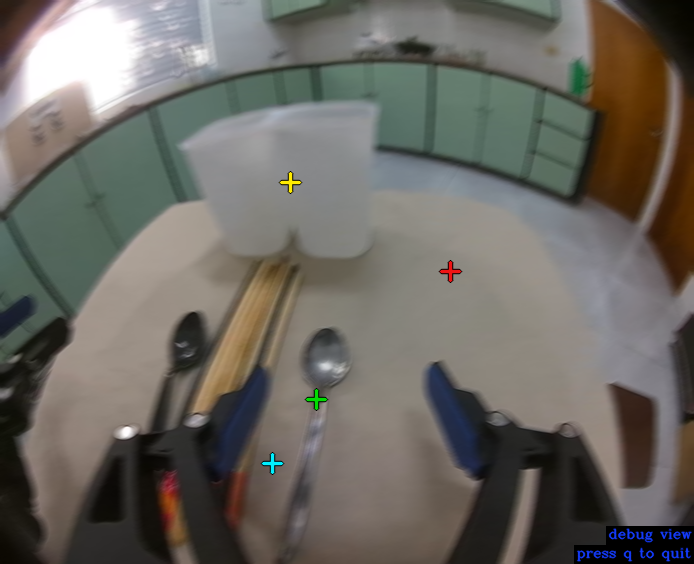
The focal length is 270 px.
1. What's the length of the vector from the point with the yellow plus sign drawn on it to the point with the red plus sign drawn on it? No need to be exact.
Just about 14 cm.
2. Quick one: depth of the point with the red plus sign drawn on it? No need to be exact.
It's about 21 cm away.
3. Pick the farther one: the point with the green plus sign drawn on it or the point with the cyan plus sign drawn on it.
I think the point with the green plus sign drawn on it.
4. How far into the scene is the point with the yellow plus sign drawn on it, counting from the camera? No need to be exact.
That's 17 cm.
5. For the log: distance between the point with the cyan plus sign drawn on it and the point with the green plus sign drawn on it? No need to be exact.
About 5 cm apart.
